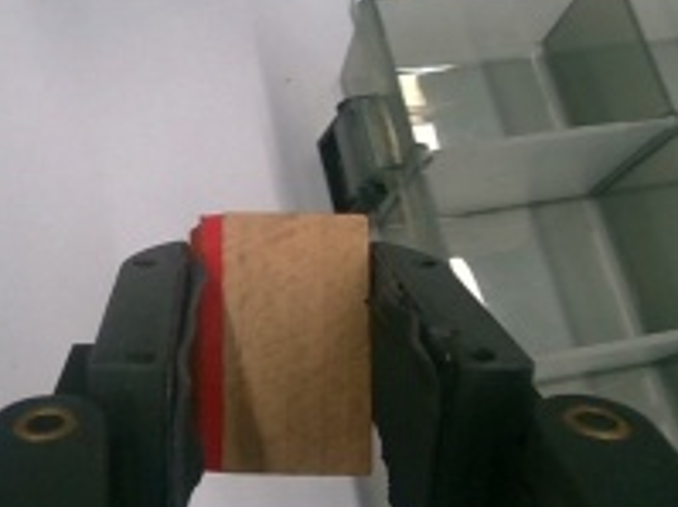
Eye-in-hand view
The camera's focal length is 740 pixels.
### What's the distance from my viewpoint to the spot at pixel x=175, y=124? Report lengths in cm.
Roughly 20.5cm

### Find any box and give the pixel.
x=672, y=188

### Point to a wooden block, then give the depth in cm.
x=291, y=345, 8.4cm

